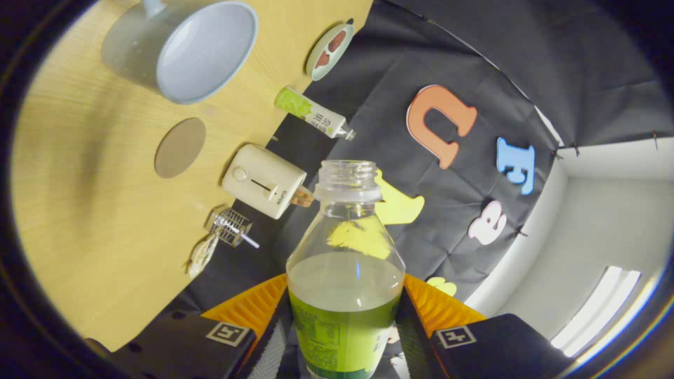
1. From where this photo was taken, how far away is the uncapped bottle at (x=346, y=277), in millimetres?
About 97 millimetres.
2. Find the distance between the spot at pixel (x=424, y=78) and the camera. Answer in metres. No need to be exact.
The spot at pixel (x=424, y=78) sits about 0.71 metres away.
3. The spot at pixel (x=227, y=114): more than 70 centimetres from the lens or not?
Nope
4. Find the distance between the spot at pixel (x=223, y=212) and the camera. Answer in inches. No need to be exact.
Roughly 24 inches.
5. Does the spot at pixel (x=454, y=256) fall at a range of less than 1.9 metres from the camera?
Yep
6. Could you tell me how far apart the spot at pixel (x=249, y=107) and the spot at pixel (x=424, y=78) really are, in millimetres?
Just about 645 millimetres.
